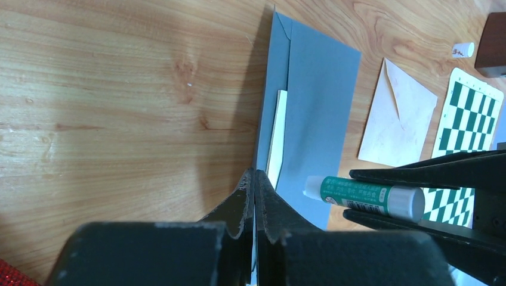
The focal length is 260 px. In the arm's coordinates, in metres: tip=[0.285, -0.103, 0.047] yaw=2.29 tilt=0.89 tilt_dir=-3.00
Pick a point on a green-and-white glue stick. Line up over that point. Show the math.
Green-and-white glue stick: pixel (392, 201)
Spot straight below the gripper: (221, 160)
Offset right in the image ≈ 0.057 m
Offset up in the image ≈ -0.010 m
Image right, in the arm's axes = (cos(yaw), sin(yaw)) = (cos(2.29), sin(2.29)) = (-0.659, 0.752)
Image up, in the arm's axes = (-sin(yaw), cos(yaw)) = (-0.752, -0.659)
Move = offset right * image right + offset up * image up = 0.057 * (-0.659, 0.752) + (-0.010) * (-0.752, -0.659) = (-0.030, 0.049) m
Target = tip + move = (0.285, -0.103) + (-0.030, 0.049) = (0.255, -0.054) m
Distance to move = sqrt((-0.030)^2 + 0.049^2) = 0.057 m
Lined up before moving (within 0.02 m)? 0.057 >= 0.02, so no
